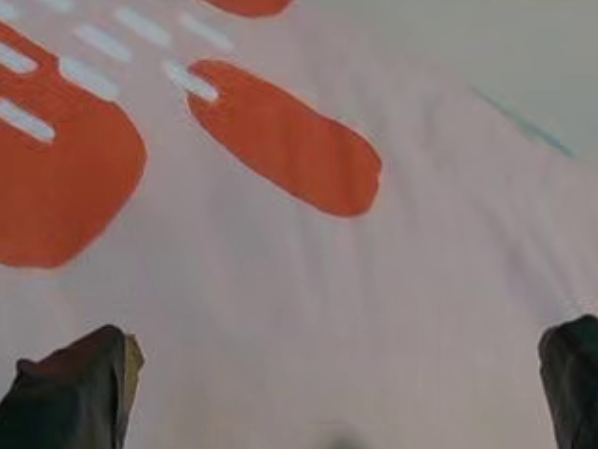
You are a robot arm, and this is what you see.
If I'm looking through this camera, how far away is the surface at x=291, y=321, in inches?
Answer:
5.8 inches
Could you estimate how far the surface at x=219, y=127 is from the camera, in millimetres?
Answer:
185 millimetres
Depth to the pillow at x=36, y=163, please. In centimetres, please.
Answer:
14.5 centimetres
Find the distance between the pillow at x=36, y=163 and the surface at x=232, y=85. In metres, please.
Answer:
0.067 metres
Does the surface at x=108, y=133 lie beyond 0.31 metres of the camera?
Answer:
no
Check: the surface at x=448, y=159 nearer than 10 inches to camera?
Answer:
yes
